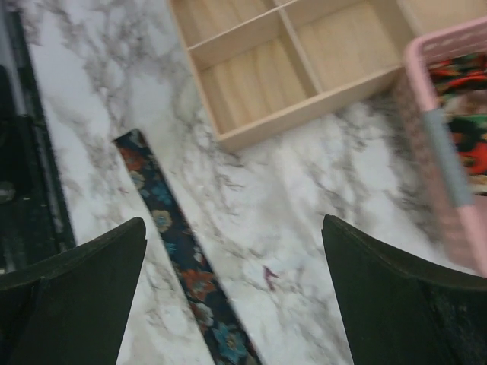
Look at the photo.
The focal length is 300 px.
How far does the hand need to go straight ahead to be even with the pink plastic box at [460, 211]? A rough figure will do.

approx. 5cm

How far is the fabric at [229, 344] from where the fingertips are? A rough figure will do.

approx. 21cm

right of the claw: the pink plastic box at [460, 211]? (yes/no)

yes

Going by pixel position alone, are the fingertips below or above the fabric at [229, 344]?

above

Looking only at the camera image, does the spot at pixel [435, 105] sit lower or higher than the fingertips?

higher

